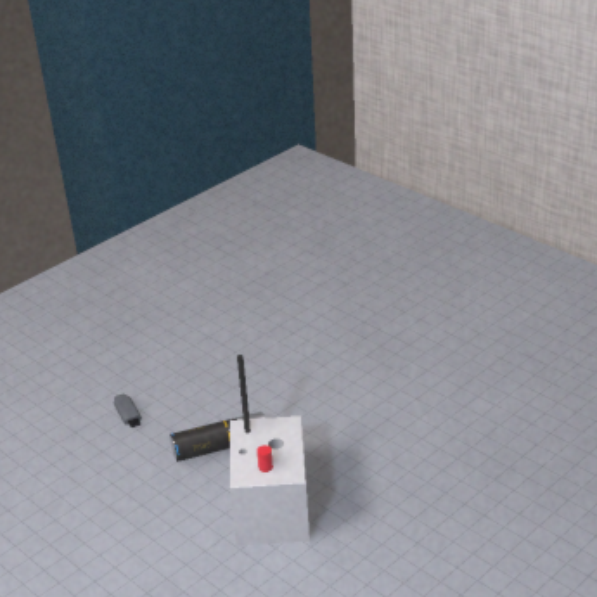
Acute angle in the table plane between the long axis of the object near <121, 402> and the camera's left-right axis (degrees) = 66
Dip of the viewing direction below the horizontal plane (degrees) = 33
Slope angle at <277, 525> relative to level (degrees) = 90
